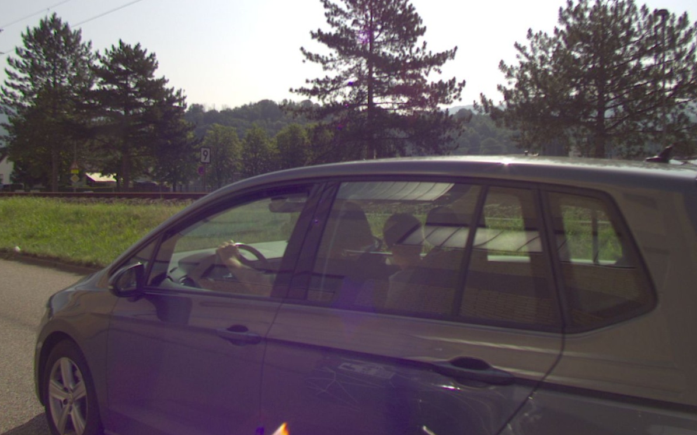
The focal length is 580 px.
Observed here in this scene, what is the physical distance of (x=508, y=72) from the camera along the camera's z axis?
906 inches

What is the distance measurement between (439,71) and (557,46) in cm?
625

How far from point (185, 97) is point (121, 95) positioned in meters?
5.15

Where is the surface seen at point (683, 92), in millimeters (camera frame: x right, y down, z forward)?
(12539, -4601, 22187)

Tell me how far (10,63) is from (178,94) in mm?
17847

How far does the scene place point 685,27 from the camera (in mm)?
21567

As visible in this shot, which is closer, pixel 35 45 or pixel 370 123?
pixel 370 123

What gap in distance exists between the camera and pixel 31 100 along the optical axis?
4961 centimetres

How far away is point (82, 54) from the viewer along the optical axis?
51.1 m

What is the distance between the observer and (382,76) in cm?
2762

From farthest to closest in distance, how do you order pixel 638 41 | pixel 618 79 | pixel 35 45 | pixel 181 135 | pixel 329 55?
pixel 35 45 → pixel 181 135 → pixel 329 55 → pixel 638 41 → pixel 618 79

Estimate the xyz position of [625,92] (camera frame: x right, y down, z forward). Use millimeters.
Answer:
(11902, -5254, 25313)

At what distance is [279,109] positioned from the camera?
30.9 m

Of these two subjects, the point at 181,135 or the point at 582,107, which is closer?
the point at 582,107

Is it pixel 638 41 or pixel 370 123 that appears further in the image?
pixel 370 123

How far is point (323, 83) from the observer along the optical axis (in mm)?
28302

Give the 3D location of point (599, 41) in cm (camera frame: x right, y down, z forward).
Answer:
(945, -647, 2199)

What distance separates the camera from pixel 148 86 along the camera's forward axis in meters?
43.3

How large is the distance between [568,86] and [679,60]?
6.36 metres

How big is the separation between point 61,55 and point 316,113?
3214cm

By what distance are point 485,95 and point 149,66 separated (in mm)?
29856

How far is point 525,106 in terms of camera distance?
21.7m

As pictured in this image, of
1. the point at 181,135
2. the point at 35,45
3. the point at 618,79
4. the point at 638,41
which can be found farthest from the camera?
the point at 35,45
